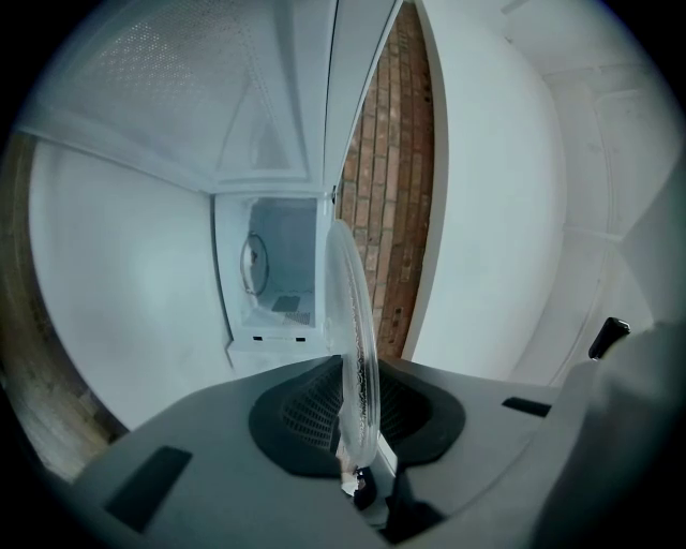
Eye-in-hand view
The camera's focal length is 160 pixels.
> the spot at pixel column 372, row 194 or the spot at pixel column 480, row 341 nearer to camera
the spot at pixel column 372, row 194
> the spot at pixel column 423, row 210 or the spot at pixel column 368, row 144 nearer to camera
the spot at pixel column 368, row 144
> the spot at pixel column 464, row 223 or the spot at pixel column 427, row 351 nearer to camera
the spot at pixel column 464, row 223
> does the spot at pixel column 394, row 188 exceed 10 inches in distance from the camera
Return a boolean.
true
> Calculate the distance from the spot at pixel column 368, row 144 to the spot at pixel column 372, row 194.
8.3 inches
> Roughly how far is the spot at pixel column 427, row 351 from the spot at pixel column 464, row 223 in the actual scene?
24.1 inches
> What's the spatial distance between the spot at pixel column 394, row 188 and the spot at pixel column 480, row 341?
39.7 inches
